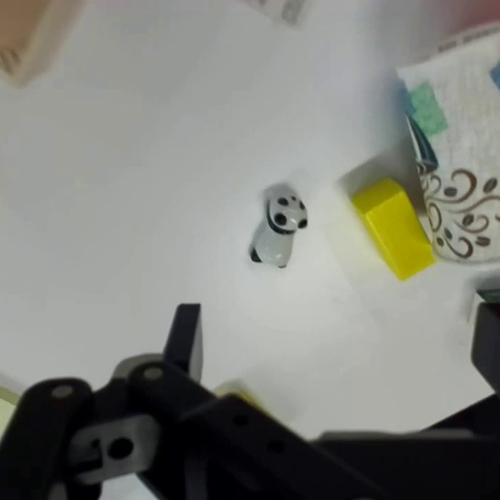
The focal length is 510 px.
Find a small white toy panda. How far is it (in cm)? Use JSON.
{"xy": [286, 209], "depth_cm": 34.1}
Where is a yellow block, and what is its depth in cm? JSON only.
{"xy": [382, 203], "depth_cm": 31.7}
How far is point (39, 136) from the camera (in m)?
0.302
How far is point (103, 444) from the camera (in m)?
0.112
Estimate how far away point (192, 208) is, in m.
0.335
